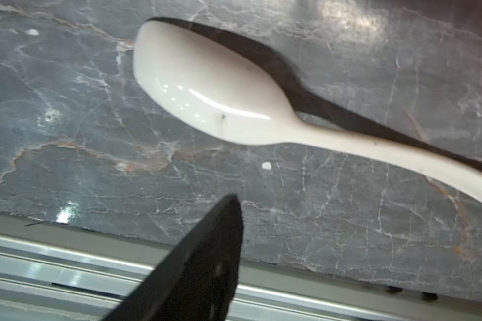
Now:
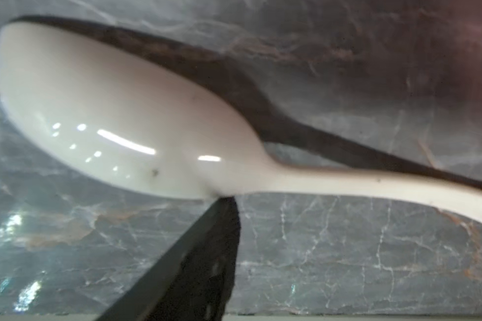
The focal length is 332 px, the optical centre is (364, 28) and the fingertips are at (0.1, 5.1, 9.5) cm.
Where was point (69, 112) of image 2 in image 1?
[175, 78]
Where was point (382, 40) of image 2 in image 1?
[378, 29]
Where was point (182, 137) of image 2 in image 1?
[239, 97]
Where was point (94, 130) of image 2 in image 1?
[187, 89]
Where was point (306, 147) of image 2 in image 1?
[322, 110]
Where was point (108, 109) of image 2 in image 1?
[197, 76]
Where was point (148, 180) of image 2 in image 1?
[214, 126]
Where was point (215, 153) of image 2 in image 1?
[259, 110]
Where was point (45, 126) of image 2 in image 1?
[159, 85]
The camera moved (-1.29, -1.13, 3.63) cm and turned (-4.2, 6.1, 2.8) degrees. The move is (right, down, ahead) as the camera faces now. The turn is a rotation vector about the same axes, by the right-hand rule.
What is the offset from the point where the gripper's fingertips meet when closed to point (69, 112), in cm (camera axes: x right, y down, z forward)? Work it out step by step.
Same point in image 1: (175, 78)
Lens distortion: small
Without the rotation = (175, 78) rotated by (4.2, -6.1, -2.8) degrees = (129, 67)
Shift in x = 129 - 69 = 60 px
Pixels from centre = 129 - 364 = -235 px
Depth = (focal length · move right - pixels from centre · move ahead) / shift = (332 · (-1.29) - (-235) · 3.63) / 60 = (-428.28 - (-853.05)) / 60 = 424.77 / 60 = 7.1 cm
Right of the camera = (x - centre x) · depth / focal length = (69 - 364) · 7.1 / 332 = -6.3 cm
Down from the camera = (y - centre y) · depth / focal length = (112 - 28) · 7.1 / 332 = 1.8 cm
From the fingertips = (right, down, depth) - fingertips = (-6.3, 1.8, 7.1) - (0.1, 5.1, 9.5) = (-6.4, -3.3, -2.4) cm
Is that point where the fingertips would close? no
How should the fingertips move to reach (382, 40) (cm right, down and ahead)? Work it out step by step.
Same point in image 1: (378, 29)
Lens distortion: small
Without the rotation = (378, 29) rotated by (4.2, -6.1, -2.8) degrees = (342, 5)
Shift in x = 342 - 382 = -40 px
Pixels from centre = 342 - 364 = -22 px
Depth = (focal length · move right - pixels from centre · move ahead) / shift = (332 · (-1.29) - (-22) · 3.63) / (-40) = (-428.28 - (-79.86)) / (-40) = -348.42 / (-40) = 8.7 cm
Right of the camera = (x - centre x) · depth / focal length = (382 - 364) · 8.7 / 332 = 0.5 cm
Down from the camera = (y - centre y) · depth / focal length = (40 - 28) · 8.7 / 332 = 0.3 cm
From the fingertips = (right, down, depth) - fingertips = (0.5, 0.3, 8.7) - (0.1, 5.1, 9.5) = (0.4, -4.8, -0.8) cm
Is that point where the fingertips would close? no
